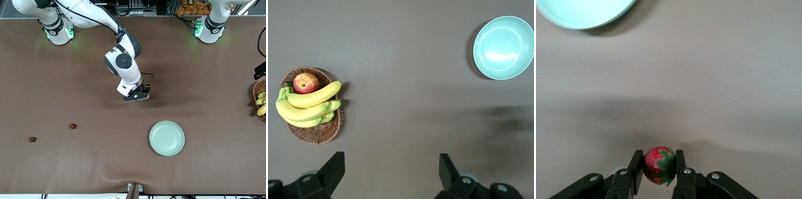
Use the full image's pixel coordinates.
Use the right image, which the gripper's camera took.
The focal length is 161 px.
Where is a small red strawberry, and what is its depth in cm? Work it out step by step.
Position in the image: (658, 165)
Opposite edges: (660, 146), (660, 184)
Size in the image = 184 - 146 = 38 px
Real size ~ 3.2 cm
Depth = focal length * real size / size in the image = 161 * 3.2 / 38 = 13.6 cm
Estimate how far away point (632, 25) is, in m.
0.227
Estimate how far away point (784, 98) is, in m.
0.195
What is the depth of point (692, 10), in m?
0.210
